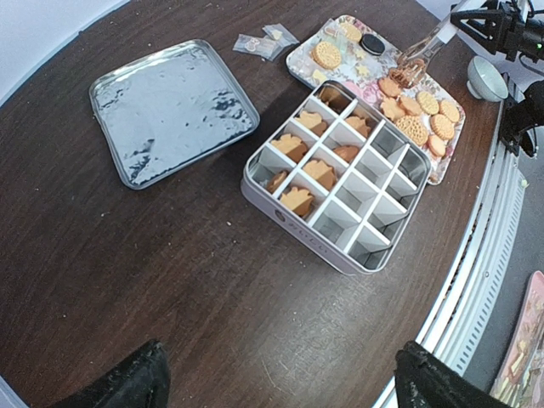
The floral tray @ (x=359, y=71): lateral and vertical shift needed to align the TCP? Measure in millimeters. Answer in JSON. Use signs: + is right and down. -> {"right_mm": 125, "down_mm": -124}
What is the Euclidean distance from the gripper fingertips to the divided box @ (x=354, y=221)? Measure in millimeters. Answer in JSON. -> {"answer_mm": 230}
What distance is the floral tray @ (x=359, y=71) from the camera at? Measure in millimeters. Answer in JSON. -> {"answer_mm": 414}
